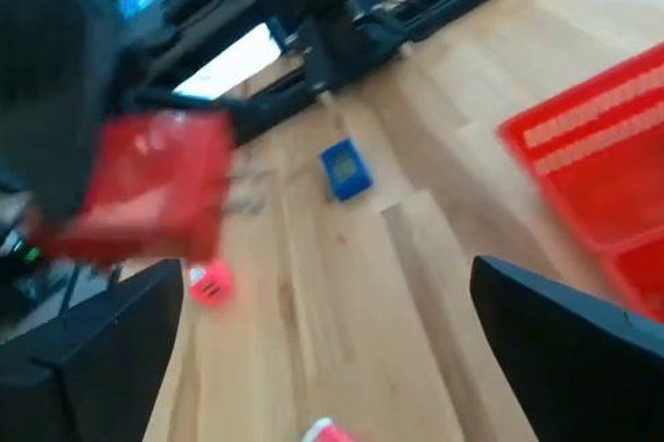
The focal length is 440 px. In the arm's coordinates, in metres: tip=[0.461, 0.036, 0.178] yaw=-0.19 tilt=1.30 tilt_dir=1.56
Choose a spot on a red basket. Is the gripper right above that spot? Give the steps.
Red basket: pixel (615, 144)
Spot straight below the gripper: below the picture
Offset right in the picture ≈ 0.129 m
Offset up in the picture ≈ 0.170 m
Picture right, in the arm's axes = (cos(yaw), sin(yaw)) = (cos(-0.19), sin(-0.19)) = (0.982, -0.189)
Picture up, in the arm's axes = (-sin(yaw), cos(yaw)) = (0.189, 0.982)
Move = offset right * picture right + offset up * picture up = 0.129 * (0.982, -0.189) + 0.170 * (0.189, 0.982) = (0.159, 0.143) m
Goal = tip + move = (0.461, 0.036) + (0.159, 0.143) = (0.620, 0.179) m
Length of the move = sqrt(0.159^2 + 0.143^2) = 0.214 m
Lined up (within 0.02 m)? 0.214 >= 0.02, so no
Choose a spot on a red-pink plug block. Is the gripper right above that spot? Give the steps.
Red-pink plug block: pixel (209, 277)
Spot straight below the gripper: below the picture
Offset right in the picture ≈ -0.193 m
Offset up in the picture ≈ 0.186 m
Picture right, in the arm's axes = (cos(yaw), sin(yaw)) = (cos(-0.19), sin(-0.19)) = (0.982, -0.189)
Picture up, in the arm's axes = (-sin(yaw), cos(yaw)) = (0.189, 0.982)
Move = offset right * picture right + offset up * picture up = -0.193 * (0.982, -0.189) + 0.186 * (0.189, 0.982) = (-0.154, 0.219) m
Goal = tip + move = (0.461, 0.036) + (-0.154, 0.219) = (0.307, 0.255) m
Length of the move = sqrt((-0.154)^2 + 0.219^2) = 0.268 m
Lined up (within 0.02 m)? 0.268 >= 0.02, so no
